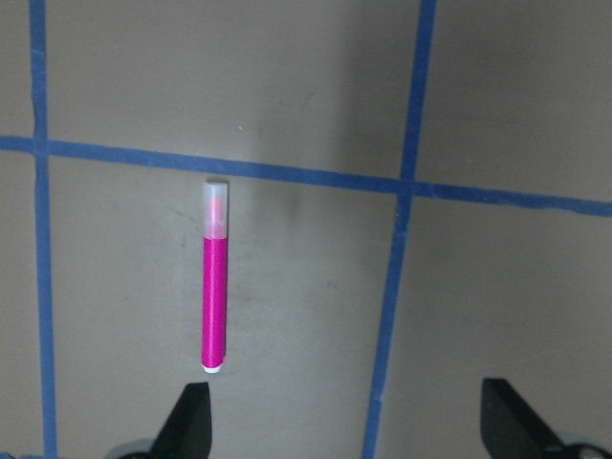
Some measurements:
fingertip-to-pen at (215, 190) lateral offset	Left 73mm.
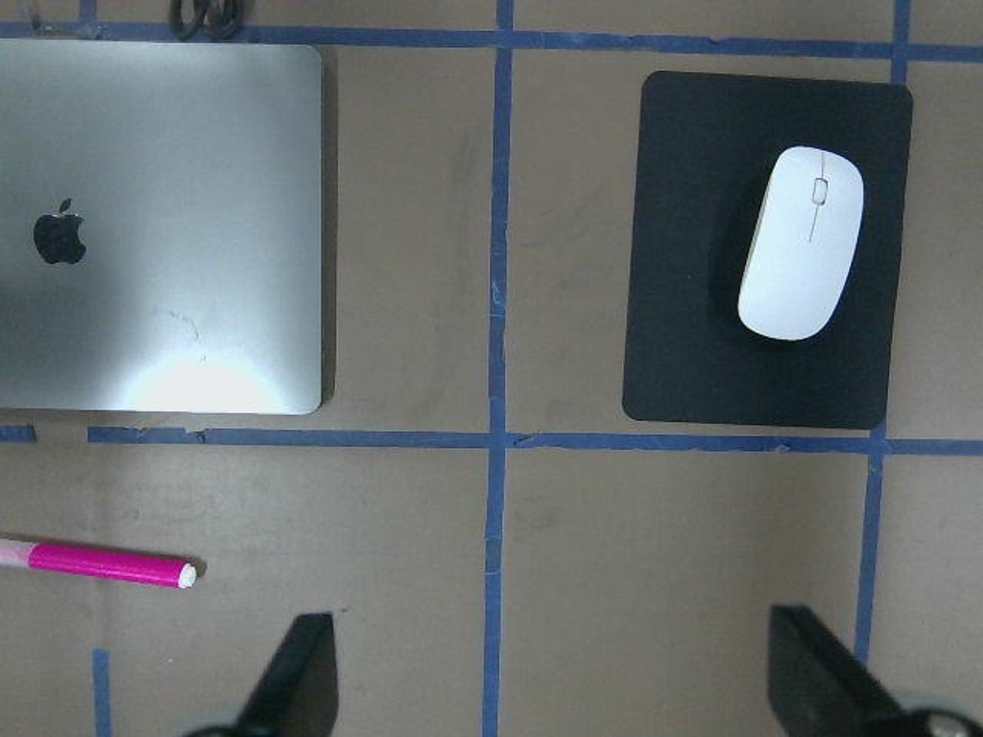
fingertip-to-mouse lateral offset	Right 166mm.
